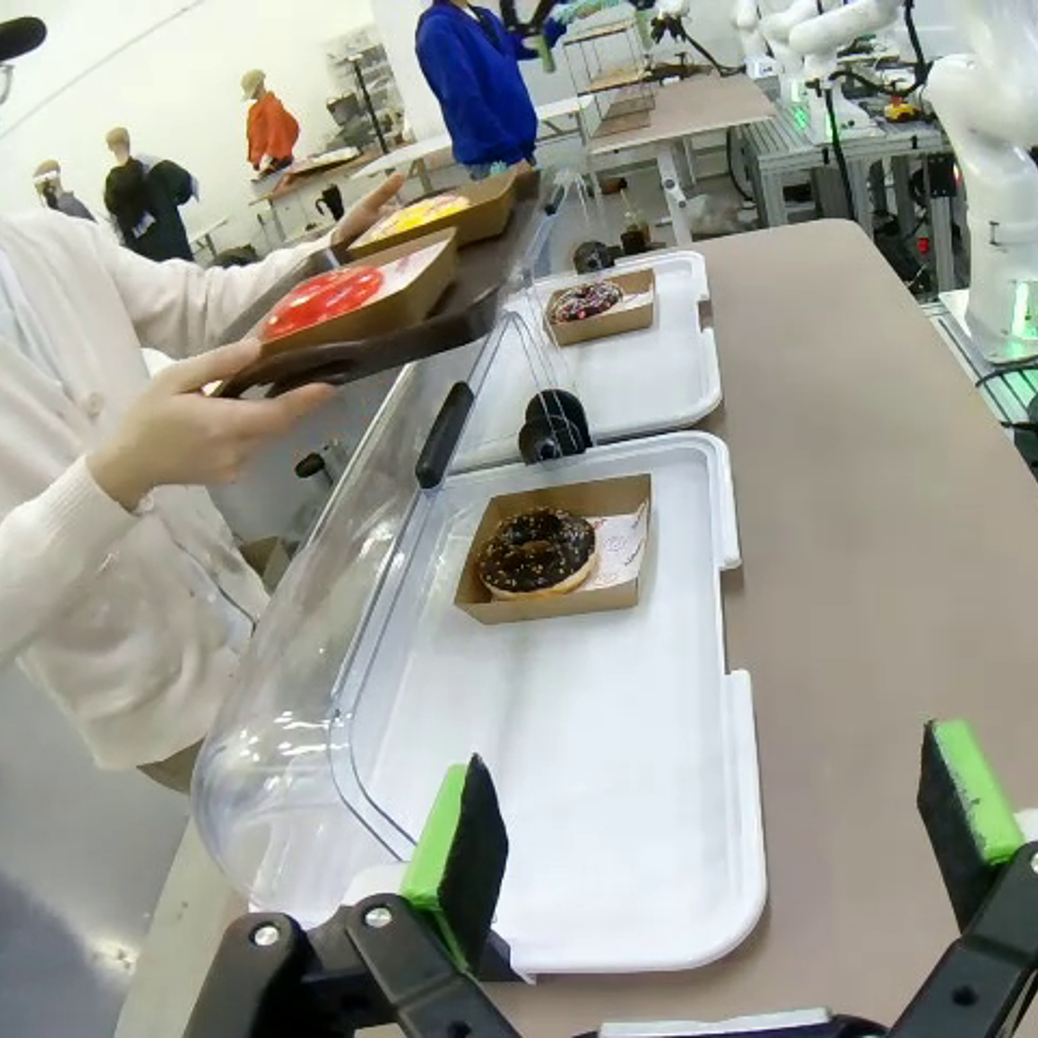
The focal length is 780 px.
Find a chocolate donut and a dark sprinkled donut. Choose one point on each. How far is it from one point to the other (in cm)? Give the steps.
Chocolate donut: at (539, 552), depth ≈ 59.0 cm
Dark sprinkled donut: at (587, 301), depth ≈ 94.3 cm
Difference in the image plane ≈ 30.1 cm
Depth difference = 94.3 - 59.0 = 35.3 cm
Distance = √(difference in the image plane² + depth difference²) = √(30.1² + 35.3²) = 46.4 cm
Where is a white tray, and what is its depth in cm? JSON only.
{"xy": [606, 723], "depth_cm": 48.3}
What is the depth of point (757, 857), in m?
0.367
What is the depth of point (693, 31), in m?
3.378
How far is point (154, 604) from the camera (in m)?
0.600
